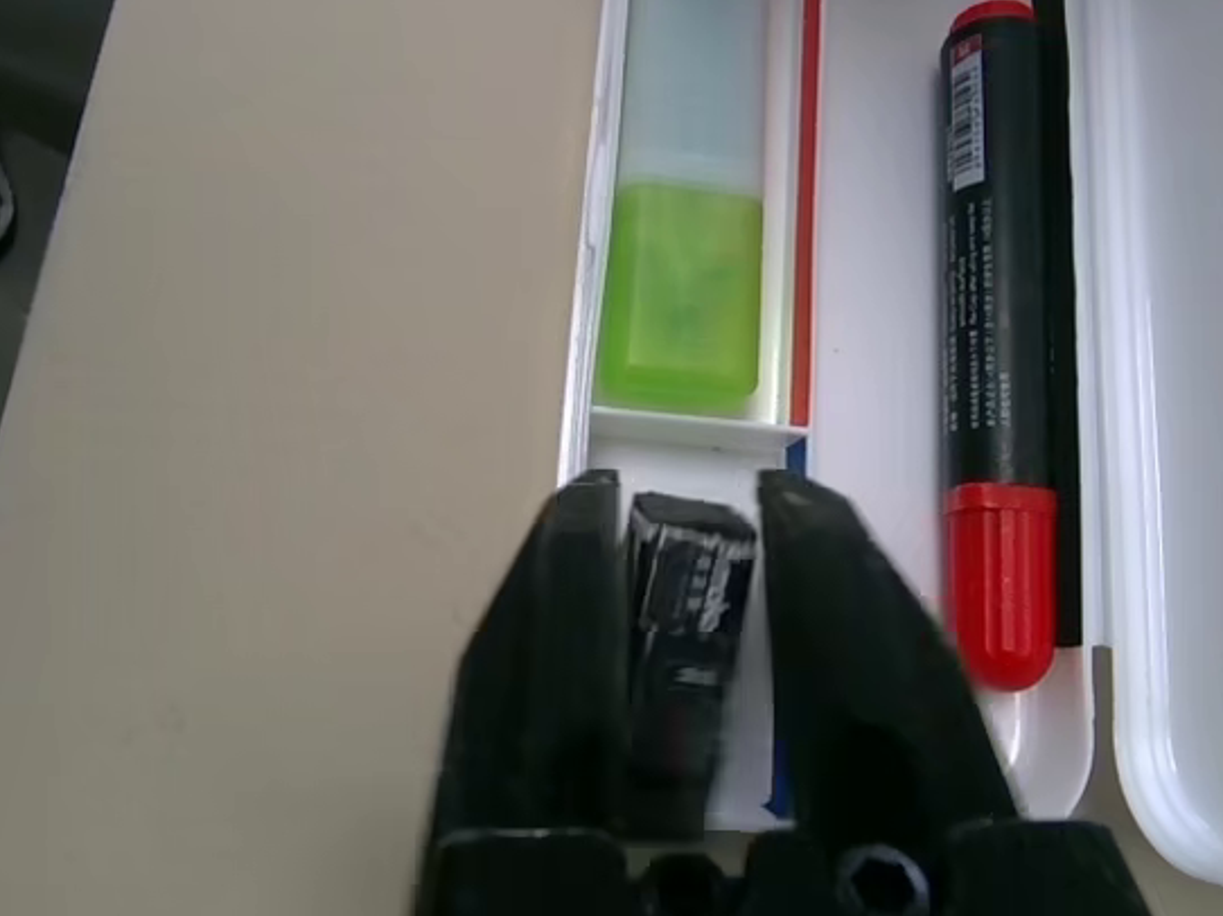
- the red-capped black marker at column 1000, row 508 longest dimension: 124 mm
